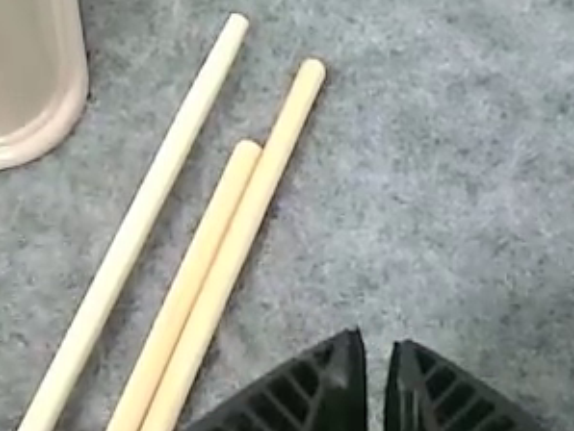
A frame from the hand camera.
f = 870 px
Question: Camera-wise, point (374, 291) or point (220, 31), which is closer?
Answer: point (374, 291)

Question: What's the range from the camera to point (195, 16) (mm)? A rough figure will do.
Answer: 205

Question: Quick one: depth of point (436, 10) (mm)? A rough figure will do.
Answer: 192

